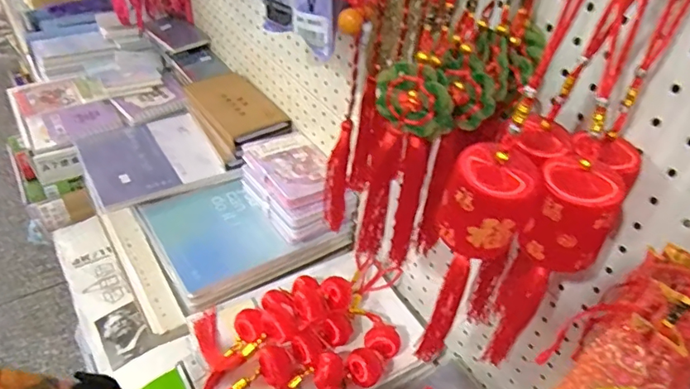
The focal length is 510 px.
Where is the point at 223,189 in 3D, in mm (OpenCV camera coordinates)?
(-185, -7, 773)

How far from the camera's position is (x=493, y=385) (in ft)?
1.944

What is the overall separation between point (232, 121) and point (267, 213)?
164 mm

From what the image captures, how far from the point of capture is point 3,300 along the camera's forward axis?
1.545 meters

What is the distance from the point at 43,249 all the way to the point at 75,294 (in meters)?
0.922

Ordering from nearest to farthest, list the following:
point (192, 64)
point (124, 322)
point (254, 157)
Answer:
point (254, 157), point (124, 322), point (192, 64)

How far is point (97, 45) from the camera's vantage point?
1.030 meters

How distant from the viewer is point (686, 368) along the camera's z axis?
23.8cm

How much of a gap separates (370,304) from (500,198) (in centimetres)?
40.6

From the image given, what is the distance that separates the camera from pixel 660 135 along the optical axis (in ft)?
1.102

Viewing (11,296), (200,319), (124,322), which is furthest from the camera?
(11,296)

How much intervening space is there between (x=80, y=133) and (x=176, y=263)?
0.340 meters

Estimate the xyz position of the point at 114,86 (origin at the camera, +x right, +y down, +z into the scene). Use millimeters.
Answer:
(-405, -190, 890)

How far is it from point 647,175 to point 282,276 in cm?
47.6

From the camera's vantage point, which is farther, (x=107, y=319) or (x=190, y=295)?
(x=107, y=319)

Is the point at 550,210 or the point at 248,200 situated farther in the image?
the point at 248,200

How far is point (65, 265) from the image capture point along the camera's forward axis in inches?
38.18

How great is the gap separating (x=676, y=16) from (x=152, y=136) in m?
0.724

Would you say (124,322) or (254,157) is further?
(124,322)

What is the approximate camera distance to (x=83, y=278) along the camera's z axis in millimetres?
932

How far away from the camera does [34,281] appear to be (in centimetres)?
160.8

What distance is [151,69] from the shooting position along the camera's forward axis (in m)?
0.966

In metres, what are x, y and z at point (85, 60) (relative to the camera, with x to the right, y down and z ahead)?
(-0.519, -0.267, 1.013)
